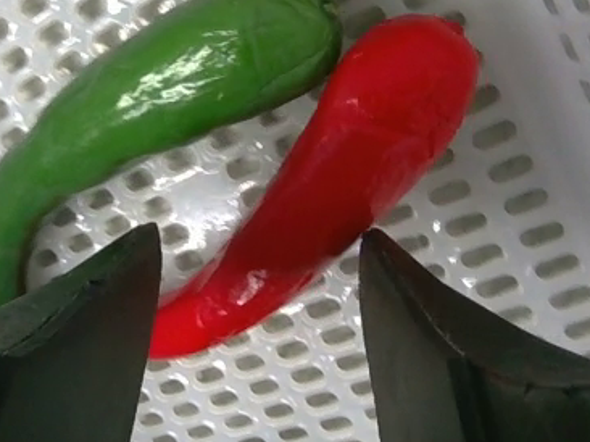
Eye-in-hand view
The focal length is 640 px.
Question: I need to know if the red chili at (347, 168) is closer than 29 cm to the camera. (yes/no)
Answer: yes

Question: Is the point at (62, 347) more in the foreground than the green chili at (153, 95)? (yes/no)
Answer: yes

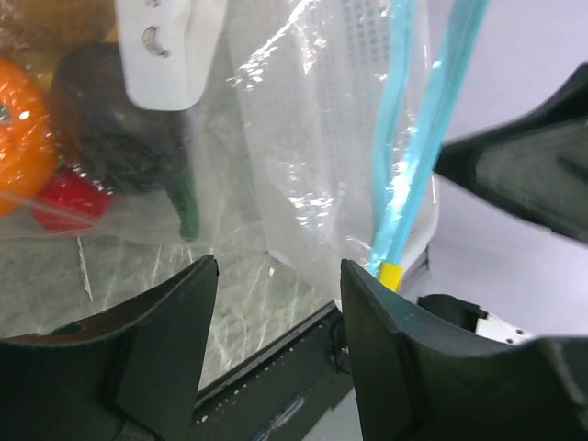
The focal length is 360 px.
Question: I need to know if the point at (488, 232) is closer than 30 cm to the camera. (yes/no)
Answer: no

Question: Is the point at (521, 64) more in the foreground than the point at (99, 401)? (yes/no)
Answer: no

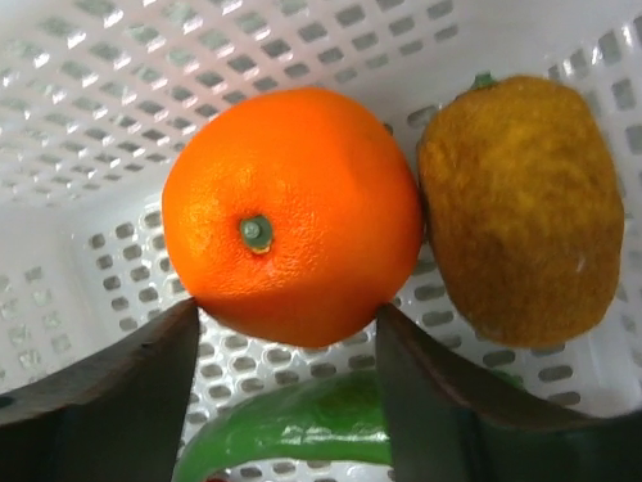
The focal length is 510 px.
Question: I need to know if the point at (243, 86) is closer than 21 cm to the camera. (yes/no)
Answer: yes

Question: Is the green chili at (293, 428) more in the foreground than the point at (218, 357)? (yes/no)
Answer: yes

